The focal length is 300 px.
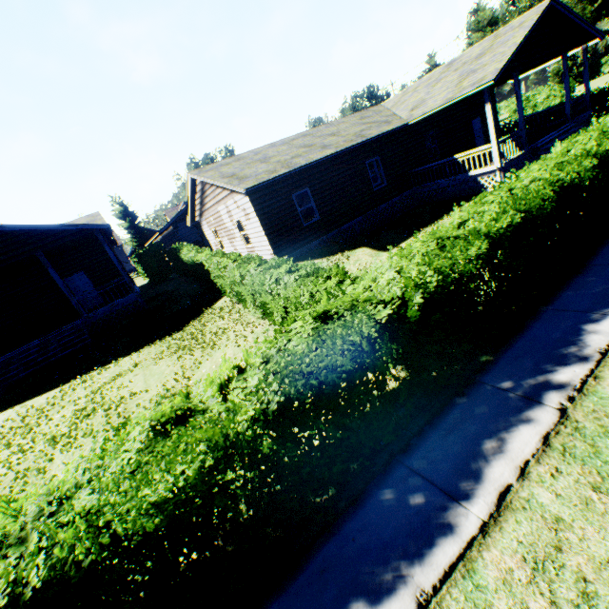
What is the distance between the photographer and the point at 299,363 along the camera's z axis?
358 centimetres

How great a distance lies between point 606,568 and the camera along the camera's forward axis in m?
2.45

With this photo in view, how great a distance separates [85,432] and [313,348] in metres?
6.58

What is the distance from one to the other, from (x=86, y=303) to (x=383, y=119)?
21193 mm

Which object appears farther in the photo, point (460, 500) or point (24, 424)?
point (24, 424)

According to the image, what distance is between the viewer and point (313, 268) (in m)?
7.82

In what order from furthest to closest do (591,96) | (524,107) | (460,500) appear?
(524,107)
(591,96)
(460,500)

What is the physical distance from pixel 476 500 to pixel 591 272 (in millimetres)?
5355

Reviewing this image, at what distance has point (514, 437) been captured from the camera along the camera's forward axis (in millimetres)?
3680

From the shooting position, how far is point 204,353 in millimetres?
9906

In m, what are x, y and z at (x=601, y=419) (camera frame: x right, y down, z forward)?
(3.38, 1.30, 3.46)

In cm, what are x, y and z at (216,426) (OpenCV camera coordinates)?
(-92, 128, 318)

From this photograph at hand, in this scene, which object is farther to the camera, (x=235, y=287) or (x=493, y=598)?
(x=235, y=287)

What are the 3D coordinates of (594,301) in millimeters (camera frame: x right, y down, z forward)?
(4947, -57, 5199)

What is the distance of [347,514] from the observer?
12.0 feet

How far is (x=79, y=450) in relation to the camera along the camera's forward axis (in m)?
6.73

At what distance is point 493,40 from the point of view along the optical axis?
49.8 ft

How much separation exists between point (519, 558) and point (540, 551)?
196 millimetres

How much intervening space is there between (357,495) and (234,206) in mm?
14194

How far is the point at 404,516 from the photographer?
338 centimetres

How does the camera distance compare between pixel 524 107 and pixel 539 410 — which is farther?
pixel 524 107

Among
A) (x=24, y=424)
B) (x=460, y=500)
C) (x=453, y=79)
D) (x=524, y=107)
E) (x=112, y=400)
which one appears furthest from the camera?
(x=524, y=107)

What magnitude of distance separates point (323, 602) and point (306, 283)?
18.5ft
